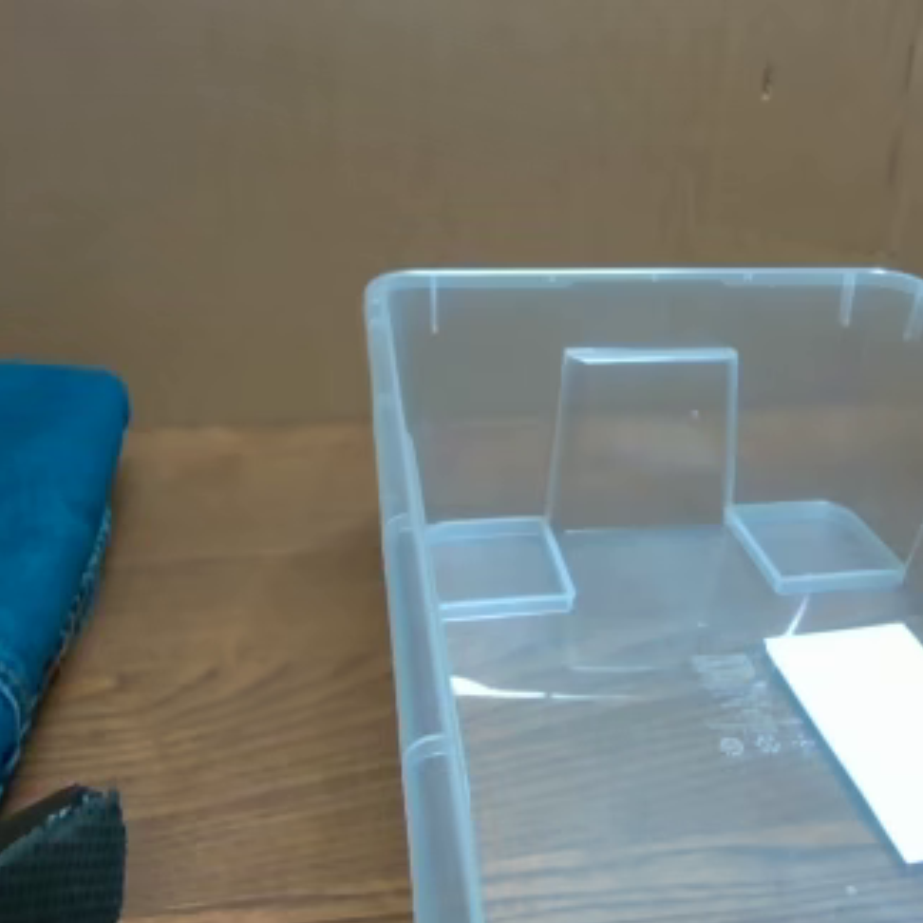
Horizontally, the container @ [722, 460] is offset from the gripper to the right.
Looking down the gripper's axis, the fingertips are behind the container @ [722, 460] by 379 millimetres.
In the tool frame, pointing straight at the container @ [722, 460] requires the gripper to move down.
